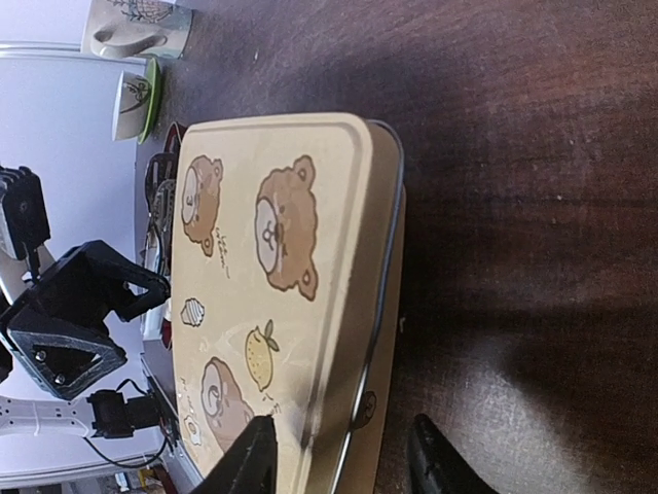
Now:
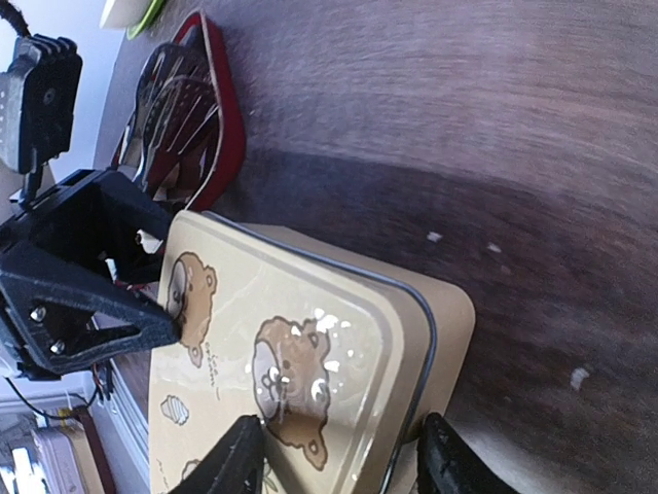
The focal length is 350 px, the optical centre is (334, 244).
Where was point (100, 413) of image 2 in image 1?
[173, 465]
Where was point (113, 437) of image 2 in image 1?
[186, 483]
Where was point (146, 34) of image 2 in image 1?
[152, 137]
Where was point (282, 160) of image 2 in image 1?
hidden
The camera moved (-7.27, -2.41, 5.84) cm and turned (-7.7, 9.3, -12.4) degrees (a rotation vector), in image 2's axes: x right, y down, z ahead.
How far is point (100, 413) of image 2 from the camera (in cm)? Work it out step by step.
Match in image 1: (173, 465)
Lens distortion: too large to triangulate
Depth ≈ 51.4 cm
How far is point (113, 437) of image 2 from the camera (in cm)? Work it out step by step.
Match in image 1: (186, 483)
Lens distortion: too large to triangulate
Depth ≈ 44.8 cm
